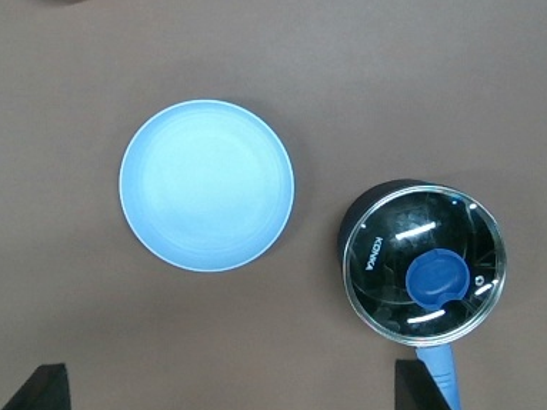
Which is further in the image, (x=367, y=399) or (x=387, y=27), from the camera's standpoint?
(x=367, y=399)

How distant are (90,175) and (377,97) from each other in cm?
34.8

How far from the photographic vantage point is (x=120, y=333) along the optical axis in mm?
681

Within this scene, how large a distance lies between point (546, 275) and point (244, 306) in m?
0.365

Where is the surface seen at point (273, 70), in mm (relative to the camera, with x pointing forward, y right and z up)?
(630, 0, 155)

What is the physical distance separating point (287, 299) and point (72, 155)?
0.308 metres

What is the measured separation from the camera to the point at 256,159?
0.641 meters

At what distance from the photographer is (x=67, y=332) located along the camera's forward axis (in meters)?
0.680

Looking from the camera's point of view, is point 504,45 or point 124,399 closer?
point 504,45

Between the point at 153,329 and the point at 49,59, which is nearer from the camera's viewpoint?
the point at 49,59

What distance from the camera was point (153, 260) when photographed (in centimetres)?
66.7

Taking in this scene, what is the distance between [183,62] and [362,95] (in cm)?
21.0

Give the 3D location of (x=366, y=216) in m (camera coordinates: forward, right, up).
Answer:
(0.578, 0.096, -0.011)

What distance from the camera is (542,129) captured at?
2.102ft

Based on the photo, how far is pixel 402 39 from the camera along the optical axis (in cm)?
62.3

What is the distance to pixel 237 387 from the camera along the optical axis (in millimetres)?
693

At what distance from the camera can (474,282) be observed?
60.1 cm

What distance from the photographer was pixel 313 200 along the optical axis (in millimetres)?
656

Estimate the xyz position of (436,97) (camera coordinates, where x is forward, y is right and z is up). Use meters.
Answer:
(0.635, 0.188, 0.124)

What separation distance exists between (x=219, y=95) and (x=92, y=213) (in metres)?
0.207

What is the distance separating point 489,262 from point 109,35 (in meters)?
0.493
